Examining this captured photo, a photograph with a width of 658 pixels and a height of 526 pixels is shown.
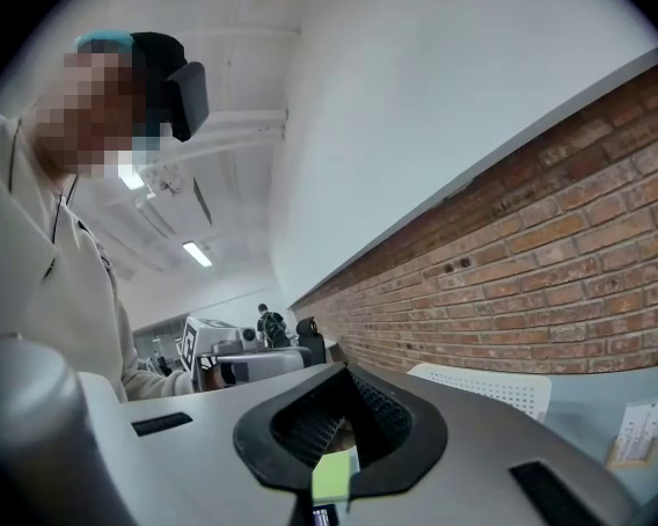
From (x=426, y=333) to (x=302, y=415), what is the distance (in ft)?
2.700

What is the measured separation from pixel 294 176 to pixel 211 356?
56.93 inches

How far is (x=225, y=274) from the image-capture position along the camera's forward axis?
156.62 inches

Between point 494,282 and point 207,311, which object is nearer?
point 494,282

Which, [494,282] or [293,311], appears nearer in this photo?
[494,282]

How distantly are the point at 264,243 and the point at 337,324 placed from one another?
2.991m

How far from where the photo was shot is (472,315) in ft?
1.610

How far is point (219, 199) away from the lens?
2254mm

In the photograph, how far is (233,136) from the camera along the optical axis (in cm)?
122.6

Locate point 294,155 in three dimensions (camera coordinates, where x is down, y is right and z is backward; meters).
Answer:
(-0.830, -0.273, -1.260)

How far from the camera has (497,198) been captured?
0.356m

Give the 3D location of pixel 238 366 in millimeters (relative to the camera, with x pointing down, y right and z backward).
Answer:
(98, -90, -144)

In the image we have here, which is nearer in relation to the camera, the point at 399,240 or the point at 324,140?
the point at 399,240

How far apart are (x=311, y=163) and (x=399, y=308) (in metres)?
1.010

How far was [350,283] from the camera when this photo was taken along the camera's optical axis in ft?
4.104

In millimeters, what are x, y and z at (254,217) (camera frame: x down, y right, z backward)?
(-792, -1285, -2908)

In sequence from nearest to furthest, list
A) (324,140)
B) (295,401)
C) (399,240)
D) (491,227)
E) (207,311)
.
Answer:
(295,401) → (491,227) → (399,240) → (324,140) → (207,311)

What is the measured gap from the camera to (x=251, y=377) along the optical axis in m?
0.142

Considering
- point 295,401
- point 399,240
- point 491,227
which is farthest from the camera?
point 399,240

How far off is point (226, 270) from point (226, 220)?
1.760 metres

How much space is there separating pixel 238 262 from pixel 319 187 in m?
3.815

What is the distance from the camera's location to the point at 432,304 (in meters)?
0.650

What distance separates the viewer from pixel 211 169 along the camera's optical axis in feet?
5.831
